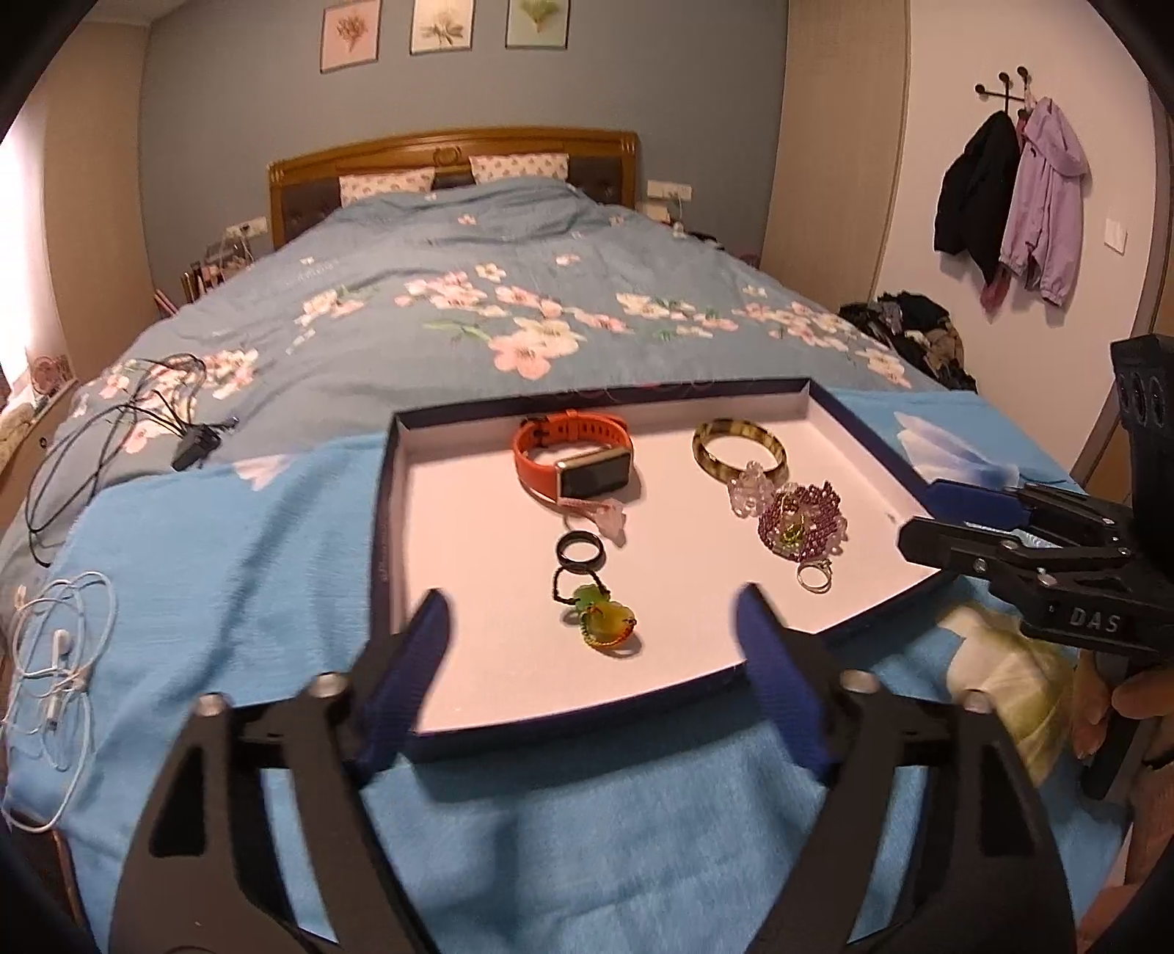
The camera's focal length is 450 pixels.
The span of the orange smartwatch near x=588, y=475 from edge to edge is 6.2 cm.
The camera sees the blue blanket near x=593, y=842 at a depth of 11.1 cm.
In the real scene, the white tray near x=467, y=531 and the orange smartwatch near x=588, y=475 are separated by 6.7 cm, point to point.
